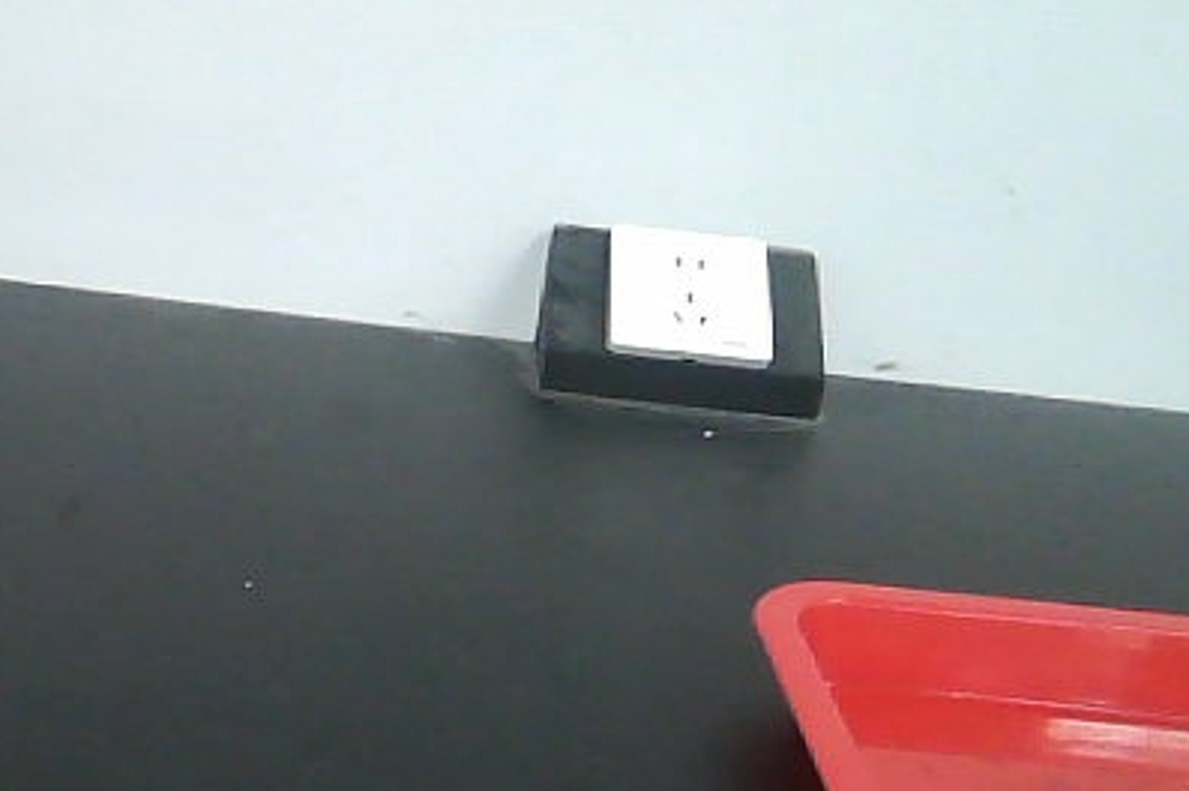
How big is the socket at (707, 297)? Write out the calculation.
True span: about 8.6 cm
Edge pixels: (609, 288), (770, 304)
Apparent span = sqrt((770 - 609)^2 + (304 - 288)^2) = 162 px
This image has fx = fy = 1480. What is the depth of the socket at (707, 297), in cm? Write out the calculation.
Distance = focal length * true span / apparent span = 1480 * 8.6 / 162 = 78.6 cm
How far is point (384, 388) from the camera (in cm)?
74.7
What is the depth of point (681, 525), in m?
0.631
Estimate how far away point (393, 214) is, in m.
0.820
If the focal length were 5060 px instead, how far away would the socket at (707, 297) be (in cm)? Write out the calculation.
Distance = focal length * true span / apparent span = 5060 * 8.6 / 162 = 268.6 cm
